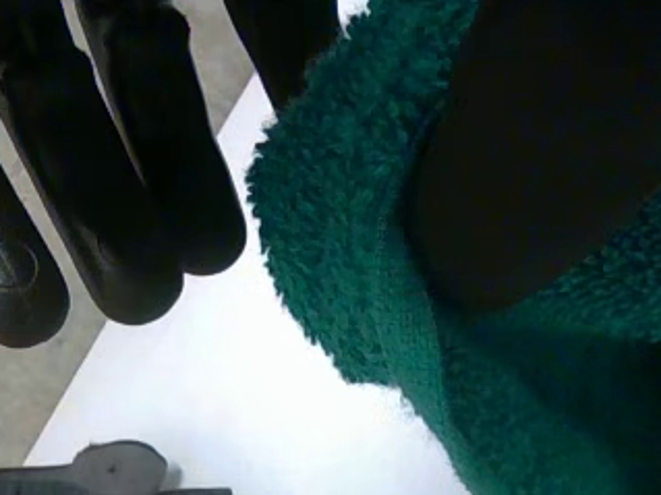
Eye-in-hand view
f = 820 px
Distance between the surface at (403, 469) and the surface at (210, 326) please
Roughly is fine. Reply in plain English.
The vector from the surface at (403, 469) to the surface at (210, 326) has a length of 251 mm.
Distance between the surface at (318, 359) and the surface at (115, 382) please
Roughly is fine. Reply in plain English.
The vector from the surface at (318, 359) to the surface at (115, 382) has a length of 292 mm.
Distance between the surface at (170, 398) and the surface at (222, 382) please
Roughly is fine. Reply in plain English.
The vector from the surface at (170, 398) to the surface at (222, 382) has a length of 65 mm.
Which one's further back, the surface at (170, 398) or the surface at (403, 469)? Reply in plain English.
Measured from the camera, the farther of the surface at (170, 398) and the surface at (403, 469) is the surface at (170, 398).
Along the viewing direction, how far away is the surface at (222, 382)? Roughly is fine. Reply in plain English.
The depth of the surface at (222, 382) is 485 mm.
